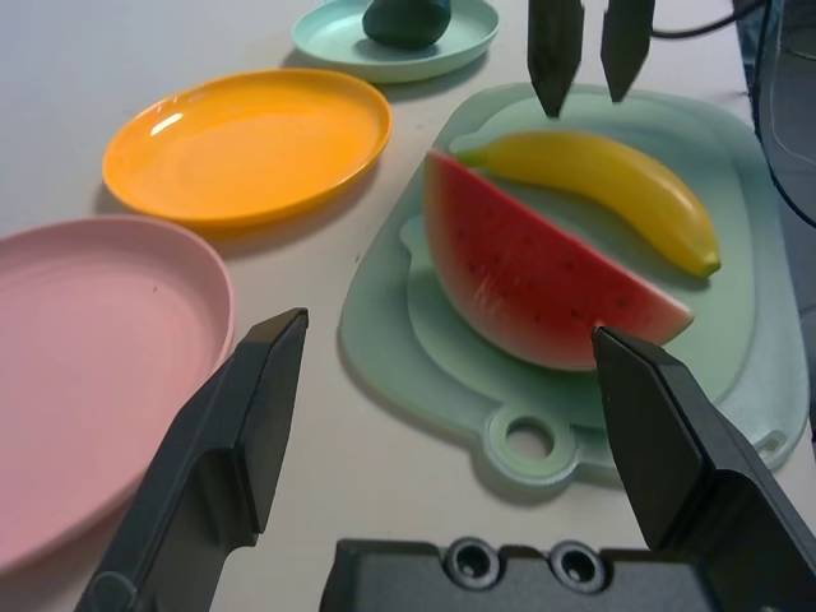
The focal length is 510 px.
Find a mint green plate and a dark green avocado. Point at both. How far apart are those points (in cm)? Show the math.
Mint green plate: pixel (446, 38), depth ≈ 49.1 cm
Dark green avocado: pixel (406, 19), depth ≈ 46.3 cm
Gap across the image ≈ 4.0 cm
Depth gap = 49.1 − 46.3 = 2.8 cm
Distance = √(gap across the image² + depth gap²) = √(4.0² + 2.8²) = 4.9 cm
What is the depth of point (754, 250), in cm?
26.5
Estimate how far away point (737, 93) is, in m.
0.395
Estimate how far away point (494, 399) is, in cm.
22.1
